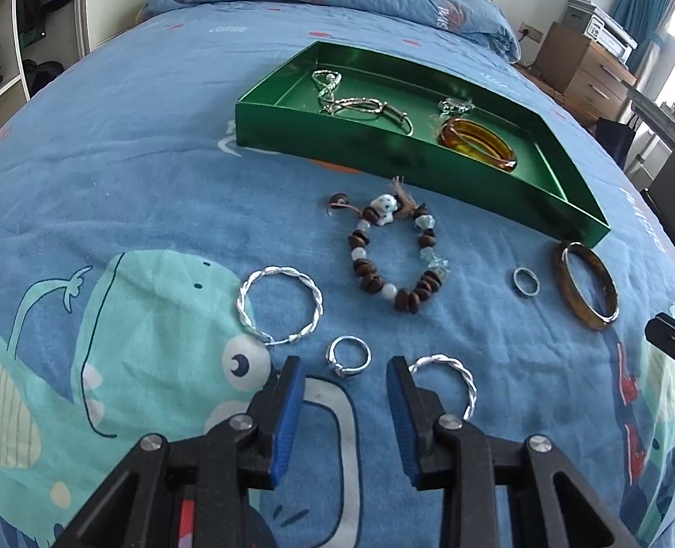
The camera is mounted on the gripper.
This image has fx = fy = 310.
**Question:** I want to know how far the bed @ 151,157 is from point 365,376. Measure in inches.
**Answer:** 7.9

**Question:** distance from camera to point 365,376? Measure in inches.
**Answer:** 5.0

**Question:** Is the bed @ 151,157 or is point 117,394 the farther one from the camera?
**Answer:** bed @ 151,157

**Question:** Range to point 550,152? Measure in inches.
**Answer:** 10.5

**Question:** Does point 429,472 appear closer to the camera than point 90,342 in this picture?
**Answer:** yes

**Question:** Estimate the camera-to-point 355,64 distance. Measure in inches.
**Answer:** 12.2

